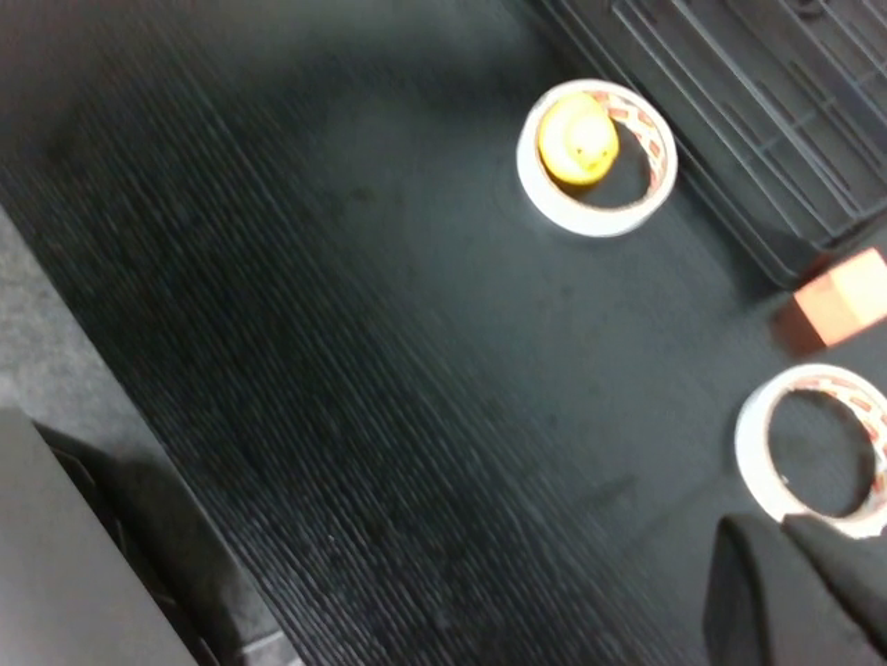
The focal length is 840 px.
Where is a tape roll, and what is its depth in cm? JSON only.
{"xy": [627, 107], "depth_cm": 51.0}
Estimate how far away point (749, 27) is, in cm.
54.4
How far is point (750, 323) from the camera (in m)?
0.502
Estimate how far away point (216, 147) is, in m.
0.471
